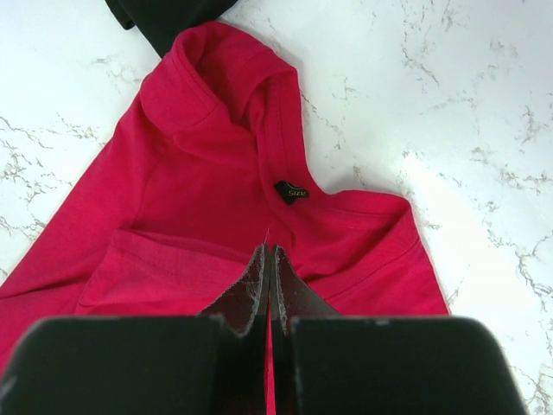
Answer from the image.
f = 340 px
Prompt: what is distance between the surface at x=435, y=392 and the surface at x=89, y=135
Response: Just about 29.3 cm.

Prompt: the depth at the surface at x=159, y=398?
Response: Approximately 2.9 cm.

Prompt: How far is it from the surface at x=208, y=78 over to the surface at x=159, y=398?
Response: It comes to 21.7 cm.

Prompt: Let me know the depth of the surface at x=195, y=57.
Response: The camera is 20.6 cm from the surface at x=195, y=57.

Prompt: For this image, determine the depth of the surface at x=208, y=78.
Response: 21.9 cm.

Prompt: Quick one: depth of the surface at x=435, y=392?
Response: I'd estimate 3.0 cm.

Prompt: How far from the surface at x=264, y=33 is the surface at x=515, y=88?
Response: Estimated: 15.0 cm.

